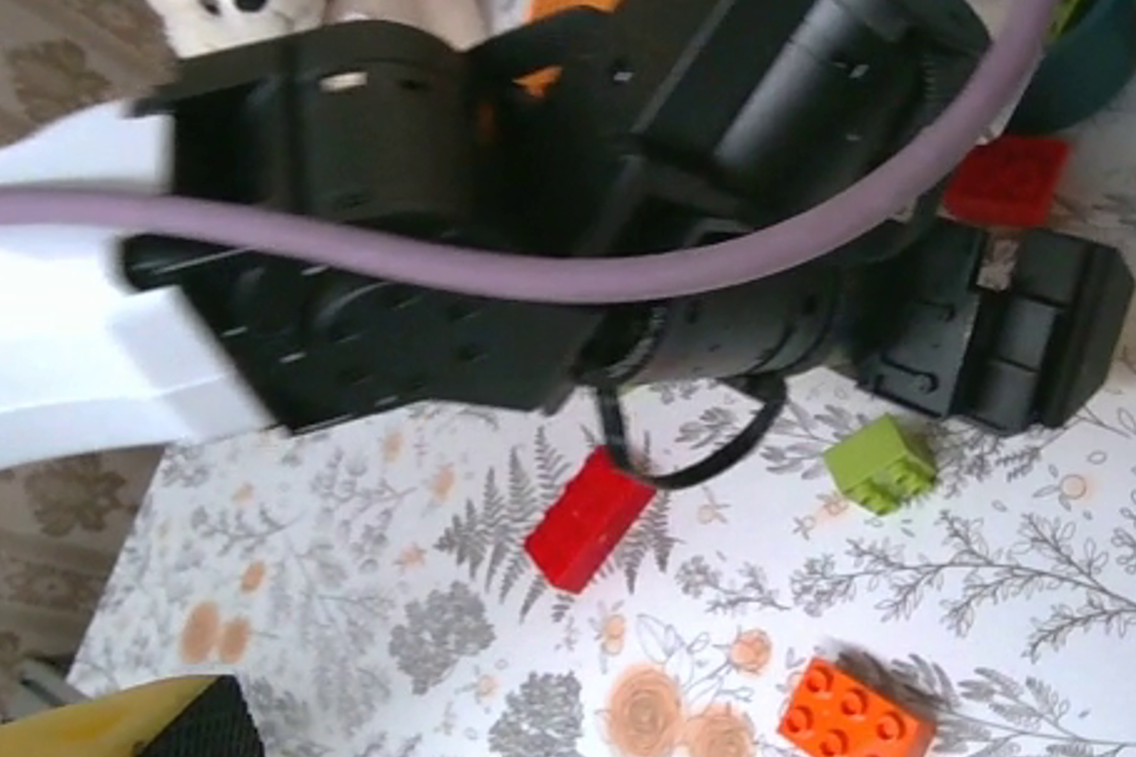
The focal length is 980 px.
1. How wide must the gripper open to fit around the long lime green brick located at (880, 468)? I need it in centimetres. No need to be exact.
Somewhere near 3 centimetres.
